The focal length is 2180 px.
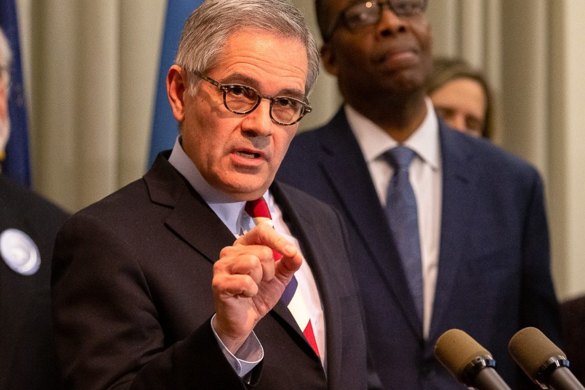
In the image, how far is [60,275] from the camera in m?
4.16

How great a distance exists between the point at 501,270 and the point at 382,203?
0.42 m

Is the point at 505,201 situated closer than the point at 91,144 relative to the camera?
Yes

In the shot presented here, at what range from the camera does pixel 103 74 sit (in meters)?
8.66

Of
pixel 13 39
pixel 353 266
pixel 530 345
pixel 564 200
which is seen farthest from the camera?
pixel 564 200

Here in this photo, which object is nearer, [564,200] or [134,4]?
[134,4]

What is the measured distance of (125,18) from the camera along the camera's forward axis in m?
8.91

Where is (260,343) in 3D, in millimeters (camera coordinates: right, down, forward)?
(-58, 268, 3928)

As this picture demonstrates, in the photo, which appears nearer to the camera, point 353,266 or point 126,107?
point 353,266

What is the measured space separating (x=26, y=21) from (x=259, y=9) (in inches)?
174

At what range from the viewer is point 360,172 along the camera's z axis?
668 centimetres

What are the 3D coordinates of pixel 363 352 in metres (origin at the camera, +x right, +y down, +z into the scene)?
(0.15, 0.33, 4.63)

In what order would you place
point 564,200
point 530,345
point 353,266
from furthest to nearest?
point 564,200 → point 353,266 → point 530,345

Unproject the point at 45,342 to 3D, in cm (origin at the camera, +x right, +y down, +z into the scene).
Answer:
(-75, 45, 657)

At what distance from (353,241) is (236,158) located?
2.24 metres

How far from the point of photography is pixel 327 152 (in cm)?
678

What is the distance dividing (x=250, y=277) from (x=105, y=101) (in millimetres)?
5397

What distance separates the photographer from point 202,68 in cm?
429

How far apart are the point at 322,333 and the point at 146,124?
453 cm

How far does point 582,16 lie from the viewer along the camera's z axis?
1151 centimetres

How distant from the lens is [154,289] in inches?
159

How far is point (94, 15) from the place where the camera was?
340 inches

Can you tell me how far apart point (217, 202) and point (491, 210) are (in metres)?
2.45
